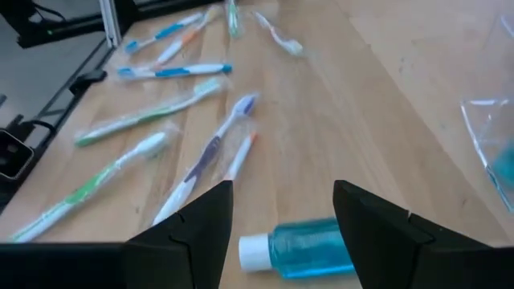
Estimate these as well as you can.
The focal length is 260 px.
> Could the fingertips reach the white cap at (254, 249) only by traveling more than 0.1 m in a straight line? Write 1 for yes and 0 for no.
0
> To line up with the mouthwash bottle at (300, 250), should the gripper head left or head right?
right
